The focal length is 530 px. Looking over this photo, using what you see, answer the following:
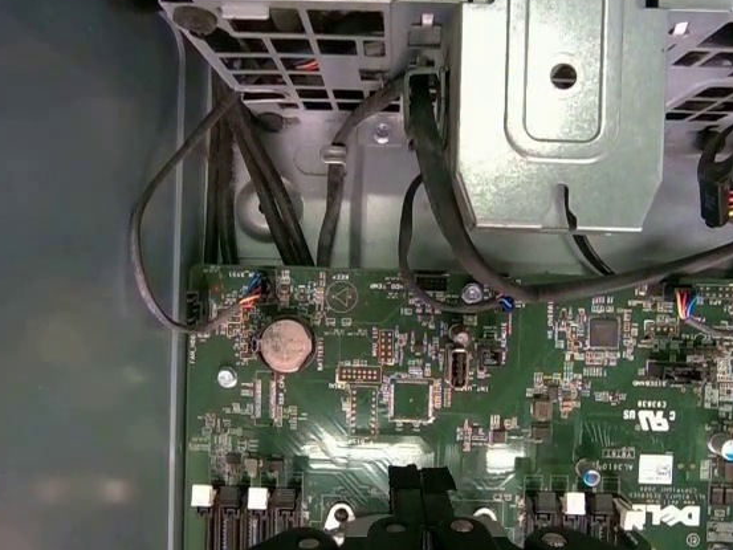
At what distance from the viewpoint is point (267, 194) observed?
8.42 inches

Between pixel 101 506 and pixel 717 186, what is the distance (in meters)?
0.21

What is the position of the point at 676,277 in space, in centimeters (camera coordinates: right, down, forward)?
(11.4, 0.1, 18.7)

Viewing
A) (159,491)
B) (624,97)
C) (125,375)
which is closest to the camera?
(624,97)

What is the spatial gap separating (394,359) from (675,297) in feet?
0.34

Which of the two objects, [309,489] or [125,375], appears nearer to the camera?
[125,375]

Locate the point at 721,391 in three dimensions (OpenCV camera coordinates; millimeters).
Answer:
(139, 45, 196)

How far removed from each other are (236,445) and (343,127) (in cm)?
13.3

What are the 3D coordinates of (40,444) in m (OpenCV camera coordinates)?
(-0.078, 0.041, 0.128)

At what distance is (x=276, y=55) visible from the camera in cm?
15.9

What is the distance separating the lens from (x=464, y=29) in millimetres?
121

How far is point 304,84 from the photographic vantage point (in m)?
0.18

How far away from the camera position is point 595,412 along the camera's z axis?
0.20m

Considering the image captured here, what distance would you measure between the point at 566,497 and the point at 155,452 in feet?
0.49

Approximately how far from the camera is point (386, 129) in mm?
214

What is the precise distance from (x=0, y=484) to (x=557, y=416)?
0.18m

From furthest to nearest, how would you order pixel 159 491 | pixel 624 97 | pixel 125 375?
pixel 159 491 → pixel 125 375 → pixel 624 97

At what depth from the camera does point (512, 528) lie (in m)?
0.20

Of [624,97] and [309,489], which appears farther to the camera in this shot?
[309,489]

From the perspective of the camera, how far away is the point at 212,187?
22.1 centimetres

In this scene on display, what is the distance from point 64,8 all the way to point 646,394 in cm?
22.5

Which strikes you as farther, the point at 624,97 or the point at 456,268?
the point at 456,268

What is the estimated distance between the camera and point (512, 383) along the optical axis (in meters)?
0.20
